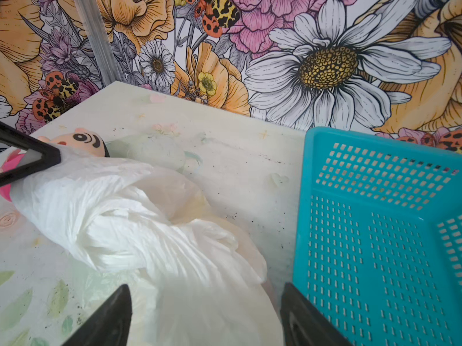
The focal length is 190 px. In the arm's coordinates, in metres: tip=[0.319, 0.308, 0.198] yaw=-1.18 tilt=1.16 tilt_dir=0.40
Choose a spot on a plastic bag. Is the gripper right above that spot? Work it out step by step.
Plastic bag: pixel (111, 232)
Going straight down, the gripper lands at: (209, 329)
Offset right in the picture ≈ -0.086 m
Offset up in the picture ≈ 0.055 m
Picture right, in the arm's axes = (cos(yaw), sin(yaw)) = (cos(-1.18), sin(-1.18)) = (0.381, -0.925)
Picture up, in the arm's axes = (-sin(yaw), cos(yaw)) = (0.925, 0.381)
Move = offset right × picture right + offset up × picture up = -0.086 × (0.381, -0.925) + 0.055 × (0.925, 0.381) = (0.018, 0.101) m
Goal = tip + move = (0.319, 0.308) + (0.018, 0.101) = (0.337, 0.409) m
Distance to move = √(0.018² + 0.101²) = 0.103 m
Lined up (within 0.02 m)? 0.103 ≥ 0.02, so no
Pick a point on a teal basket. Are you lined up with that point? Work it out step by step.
Teal basket: pixel (391, 258)
Going straight down, the gripper lands at: (209, 329)
Offset right in the picture ≈ 0.278 m
Offset up in the picture ≈ 0.084 m
Picture right, in the arm's axes = (cos(yaw), sin(yaw)) = (cos(-1.18), sin(-1.18)) = (0.381, -0.925)
Picture up, in the arm's axes = (-sin(yaw), cos(yaw)) = (0.925, 0.381)
Move = offset right × picture right + offset up × picture up = 0.278 × (0.381, -0.925) + 0.084 × (0.925, 0.381) = (0.184, -0.225) m
Goal = tip + move = (0.319, 0.308) + (0.184, -0.225) = (0.503, 0.083) m
Distance to move = √(0.184² + (-0.225)²) = 0.291 m
Lined up (within 0.02 m)? 0.291 ≥ 0.02, so no
